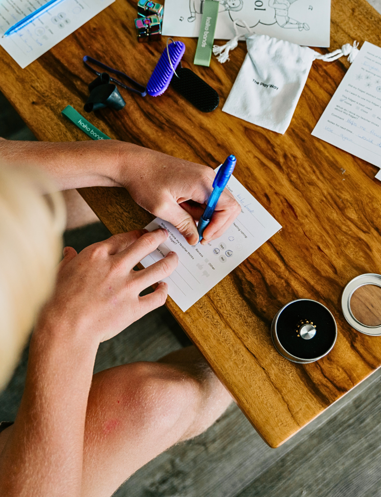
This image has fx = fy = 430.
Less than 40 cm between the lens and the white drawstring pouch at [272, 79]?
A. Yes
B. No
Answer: B
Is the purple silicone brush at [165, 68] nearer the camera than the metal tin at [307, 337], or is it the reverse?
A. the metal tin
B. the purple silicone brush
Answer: A
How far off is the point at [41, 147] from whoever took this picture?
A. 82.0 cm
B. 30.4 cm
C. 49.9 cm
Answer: C
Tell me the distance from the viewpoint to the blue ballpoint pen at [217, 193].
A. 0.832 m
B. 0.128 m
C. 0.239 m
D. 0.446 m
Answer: D
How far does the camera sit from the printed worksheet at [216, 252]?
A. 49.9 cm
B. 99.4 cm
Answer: A
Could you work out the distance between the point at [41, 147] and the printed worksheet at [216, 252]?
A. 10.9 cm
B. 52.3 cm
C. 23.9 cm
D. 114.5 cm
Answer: C
